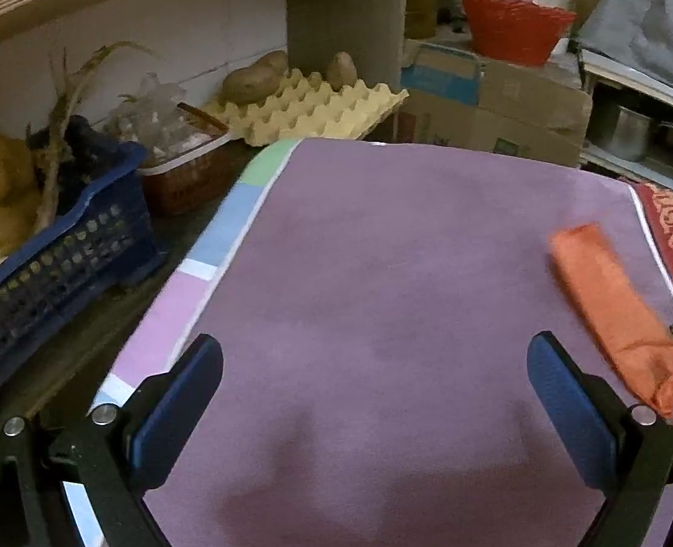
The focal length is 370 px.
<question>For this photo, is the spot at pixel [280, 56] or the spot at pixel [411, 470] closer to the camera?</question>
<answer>The spot at pixel [411, 470]</answer>
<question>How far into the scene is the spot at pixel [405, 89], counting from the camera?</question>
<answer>63 cm</answer>
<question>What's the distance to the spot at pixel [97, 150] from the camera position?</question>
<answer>34 cm</answer>
